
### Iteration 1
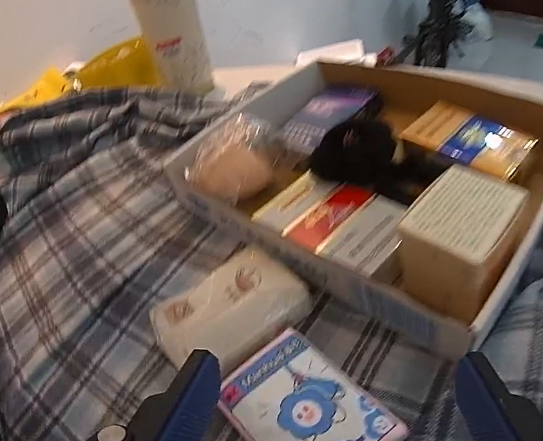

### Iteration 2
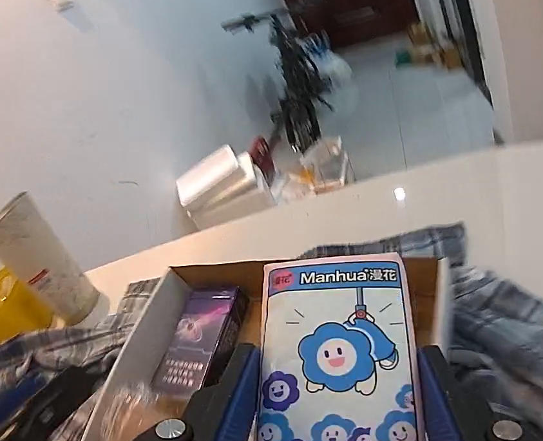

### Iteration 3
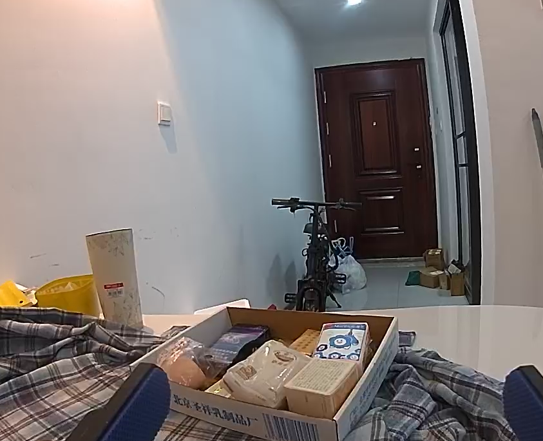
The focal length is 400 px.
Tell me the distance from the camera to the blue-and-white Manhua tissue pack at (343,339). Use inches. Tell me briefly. That's 14.7 in.
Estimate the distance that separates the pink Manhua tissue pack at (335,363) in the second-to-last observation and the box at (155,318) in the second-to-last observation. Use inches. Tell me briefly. 10.0 in or so.
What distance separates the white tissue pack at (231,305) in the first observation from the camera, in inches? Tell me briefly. Depth: 7.5 in.
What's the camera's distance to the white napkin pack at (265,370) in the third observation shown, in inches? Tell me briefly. That's 12.6 in.
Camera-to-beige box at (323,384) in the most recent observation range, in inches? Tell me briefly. Looks like 11.3 in.
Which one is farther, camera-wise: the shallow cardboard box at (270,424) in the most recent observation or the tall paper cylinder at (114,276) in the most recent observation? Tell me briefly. The tall paper cylinder is farther.
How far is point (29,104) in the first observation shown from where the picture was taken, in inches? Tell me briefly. Estimated at 19.9 in.
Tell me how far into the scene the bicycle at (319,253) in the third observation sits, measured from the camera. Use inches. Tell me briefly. The depth is 102.5 in.
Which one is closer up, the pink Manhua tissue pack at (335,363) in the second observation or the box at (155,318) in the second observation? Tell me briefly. The pink Manhua tissue pack is the nearer one.
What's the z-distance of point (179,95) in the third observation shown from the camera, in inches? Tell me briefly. 64.8 in from the camera.
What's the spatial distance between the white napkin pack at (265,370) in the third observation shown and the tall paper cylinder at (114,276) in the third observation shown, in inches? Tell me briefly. Roughly 14.7 in in a straight line.
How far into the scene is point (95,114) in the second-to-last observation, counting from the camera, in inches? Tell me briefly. Somewhere near 45.2 in.
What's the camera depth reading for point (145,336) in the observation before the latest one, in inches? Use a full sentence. The camera is 12.4 in from point (145,336) in the observation before the latest one.
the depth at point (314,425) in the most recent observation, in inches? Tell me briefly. 10.5 in, roughly.
